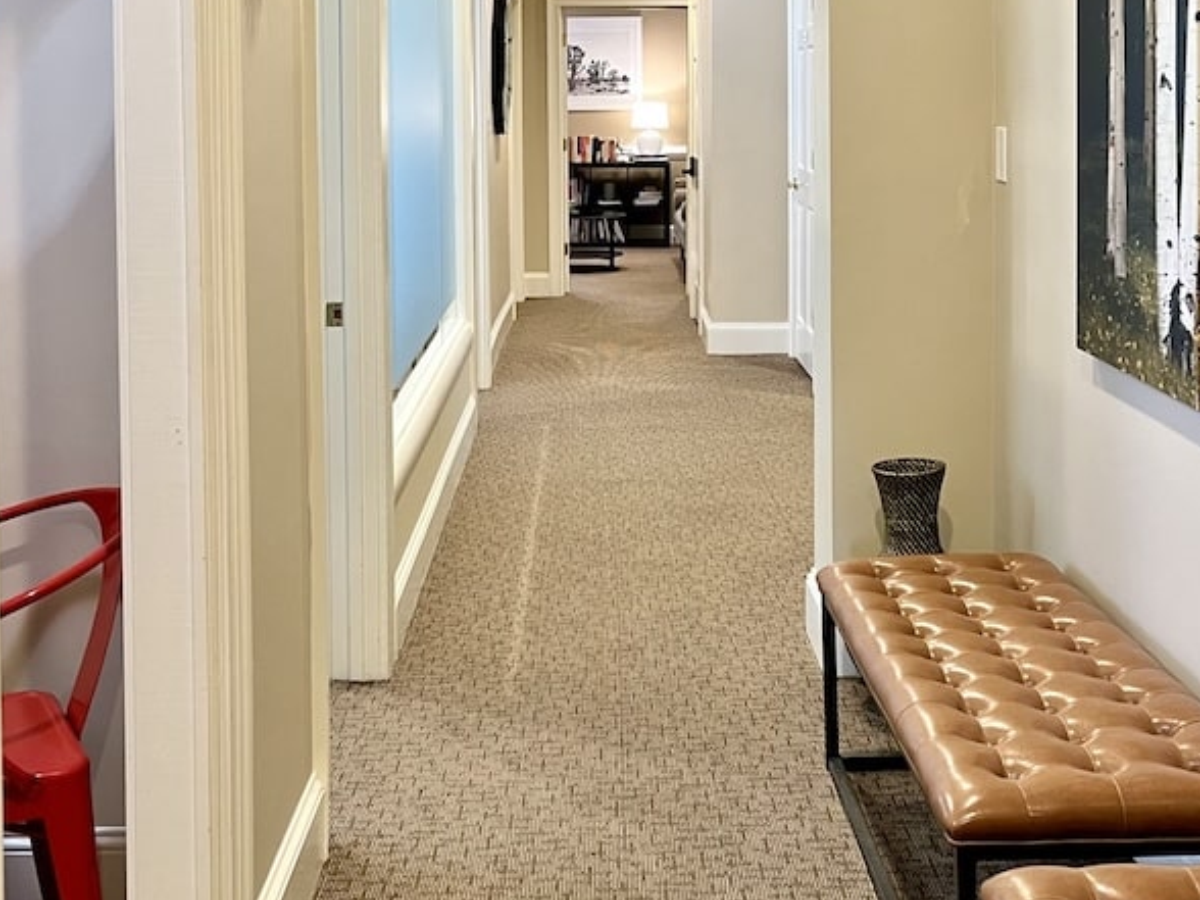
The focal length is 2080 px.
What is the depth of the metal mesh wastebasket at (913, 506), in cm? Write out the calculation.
Edge pixels: (908, 457), (908, 556)
Actual size ≈ 21.8 cm
Apparent size = 556 - 457 = 99 px
Depth = focal length * actual size / apparent size = 2080 * 21.8 / 99 = 458.0 cm
